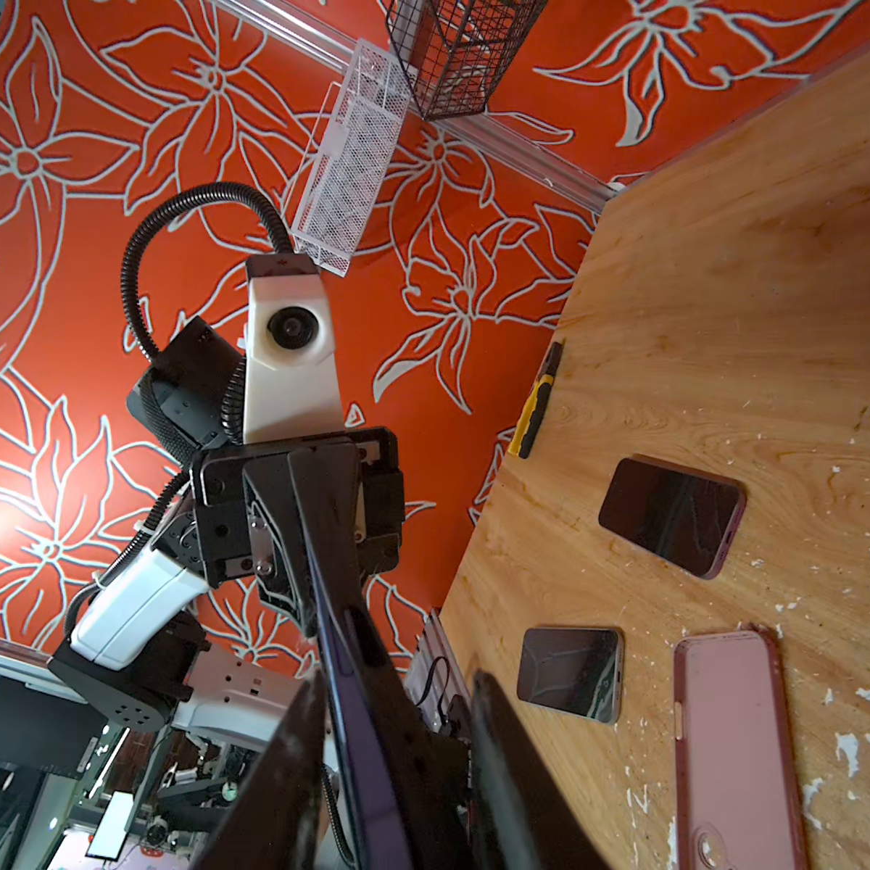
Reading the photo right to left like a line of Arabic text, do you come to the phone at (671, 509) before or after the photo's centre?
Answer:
Before.
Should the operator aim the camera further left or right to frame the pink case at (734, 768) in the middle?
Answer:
Right.
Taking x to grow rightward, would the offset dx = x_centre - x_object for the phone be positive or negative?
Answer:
Negative.
